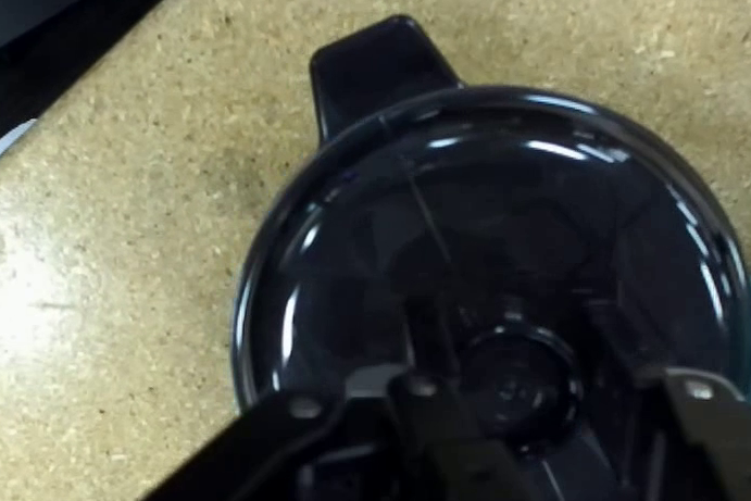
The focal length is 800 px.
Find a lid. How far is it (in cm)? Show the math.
Pixel: (496, 247)
Edges: (278, 204), (747, 374)
Span in the image = sqrt((747 - 278)**2 + (374 - 204)**2) = 499 px
Actual span ~ 11.3 cm
Depth = focal length * actual span / span in the image = 800 * 11.3 / 499 = 18.1 cm
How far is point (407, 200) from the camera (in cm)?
17.3
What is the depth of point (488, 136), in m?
0.17
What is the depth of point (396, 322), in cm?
17.5
